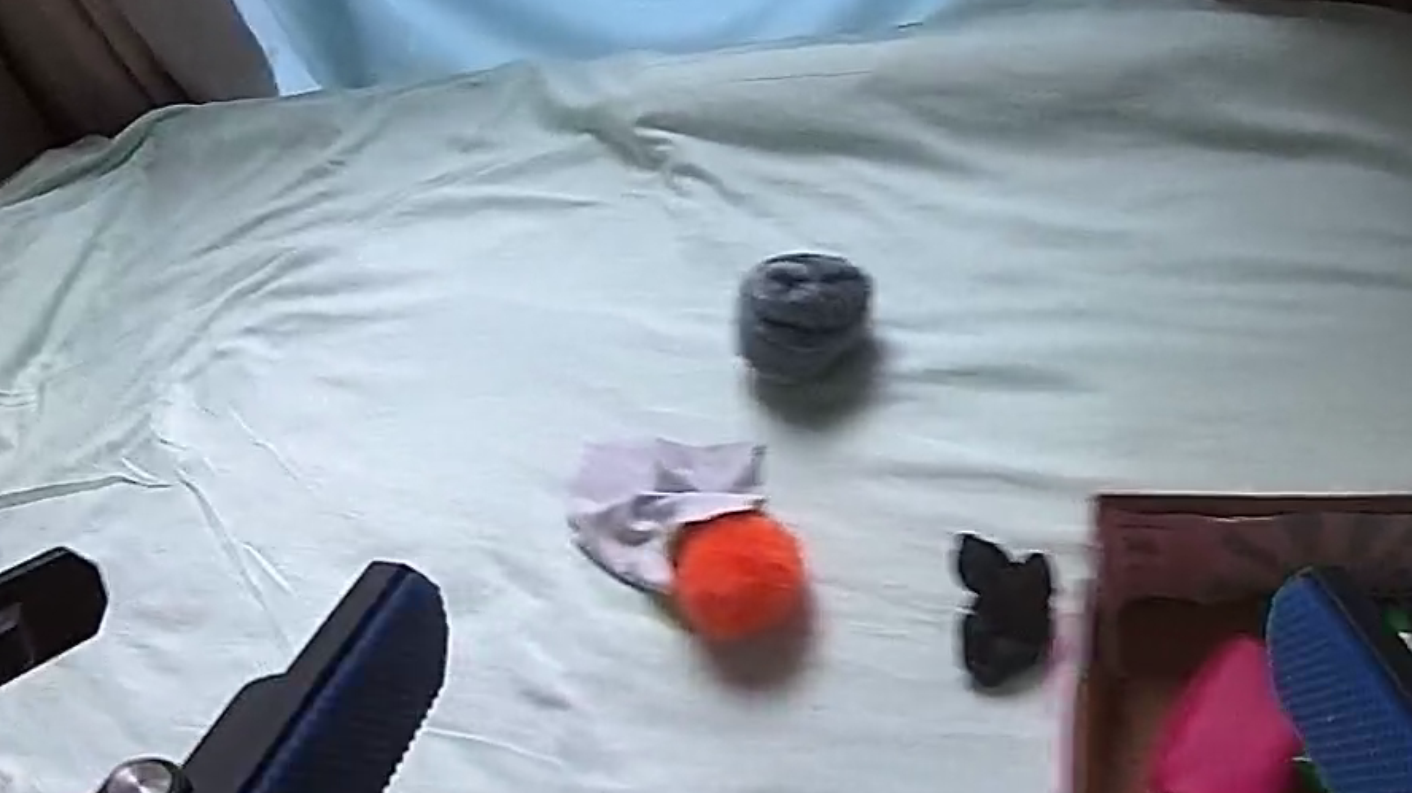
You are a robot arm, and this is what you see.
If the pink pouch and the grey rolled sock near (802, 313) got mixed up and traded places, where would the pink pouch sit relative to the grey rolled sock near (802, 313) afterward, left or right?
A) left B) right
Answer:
A
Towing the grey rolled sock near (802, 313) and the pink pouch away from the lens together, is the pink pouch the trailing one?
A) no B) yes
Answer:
B
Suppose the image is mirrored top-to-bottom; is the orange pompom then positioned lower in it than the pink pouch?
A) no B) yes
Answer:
B
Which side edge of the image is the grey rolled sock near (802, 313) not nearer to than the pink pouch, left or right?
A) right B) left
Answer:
A
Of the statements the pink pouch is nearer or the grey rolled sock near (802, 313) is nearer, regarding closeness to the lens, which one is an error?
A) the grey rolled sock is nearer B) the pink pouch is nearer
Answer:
A
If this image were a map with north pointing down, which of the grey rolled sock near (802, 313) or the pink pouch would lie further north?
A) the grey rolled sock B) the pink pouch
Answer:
B
